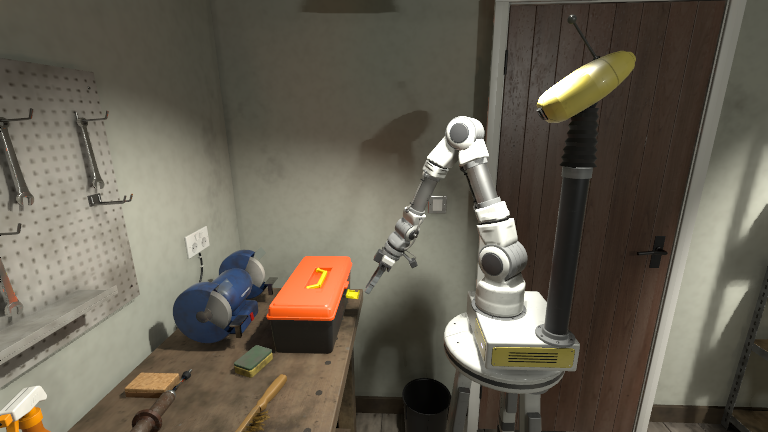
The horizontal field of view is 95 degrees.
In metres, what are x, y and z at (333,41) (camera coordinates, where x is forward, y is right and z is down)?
(1.491, -0.213, -0.738)

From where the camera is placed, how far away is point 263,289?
140.5 cm

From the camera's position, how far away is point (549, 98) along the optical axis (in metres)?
0.70

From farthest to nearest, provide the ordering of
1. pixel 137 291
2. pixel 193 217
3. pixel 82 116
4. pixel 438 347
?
1. pixel 438 347
2. pixel 193 217
3. pixel 137 291
4. pixel 82 116

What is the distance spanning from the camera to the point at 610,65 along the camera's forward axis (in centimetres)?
64.5

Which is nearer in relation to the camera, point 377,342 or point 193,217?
point 193,217

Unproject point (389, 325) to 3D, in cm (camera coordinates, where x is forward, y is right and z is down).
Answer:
(183.5, 2.9, 57.0)

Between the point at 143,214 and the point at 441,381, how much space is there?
1611 mm

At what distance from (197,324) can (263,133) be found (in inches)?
34.76

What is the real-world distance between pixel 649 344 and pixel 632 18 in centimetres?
143.5

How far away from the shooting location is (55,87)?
79.3 centimetres

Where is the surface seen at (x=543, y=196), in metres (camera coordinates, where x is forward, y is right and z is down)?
(1.515, 0.685, -0.084)

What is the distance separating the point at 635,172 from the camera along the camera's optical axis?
1471 mm

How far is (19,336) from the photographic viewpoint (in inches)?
26.25

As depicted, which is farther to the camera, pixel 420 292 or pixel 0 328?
pixel 420 292

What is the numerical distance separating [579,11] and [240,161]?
5.016 feet

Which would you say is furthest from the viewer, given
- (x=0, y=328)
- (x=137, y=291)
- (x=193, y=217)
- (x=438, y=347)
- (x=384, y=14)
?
(x=438, y=347)

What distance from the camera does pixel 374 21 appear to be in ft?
4.80

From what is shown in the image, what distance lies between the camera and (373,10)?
1453mm

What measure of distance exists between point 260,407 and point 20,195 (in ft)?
2.23

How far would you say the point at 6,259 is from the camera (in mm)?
696

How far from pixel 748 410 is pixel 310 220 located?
8.104 ft

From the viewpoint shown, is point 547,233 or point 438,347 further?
point 438,347
